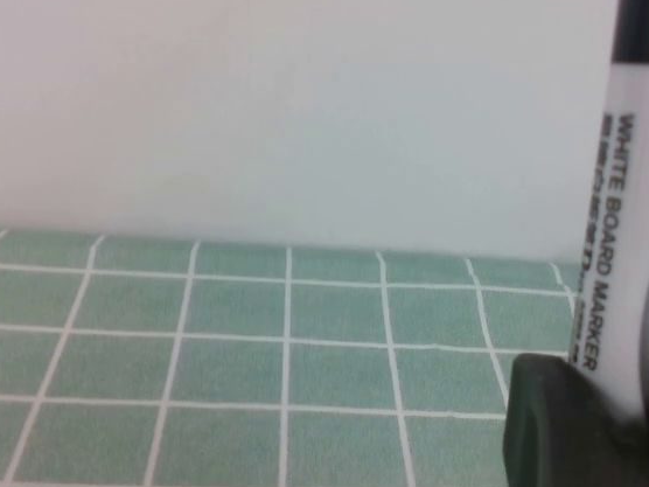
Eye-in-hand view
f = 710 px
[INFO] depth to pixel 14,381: 303 mm.
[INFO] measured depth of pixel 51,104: 360 mm.
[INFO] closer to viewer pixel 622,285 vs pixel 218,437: Pixel 622,285.
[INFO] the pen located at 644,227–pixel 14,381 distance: 277 mm.
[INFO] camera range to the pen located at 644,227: 97 mm.
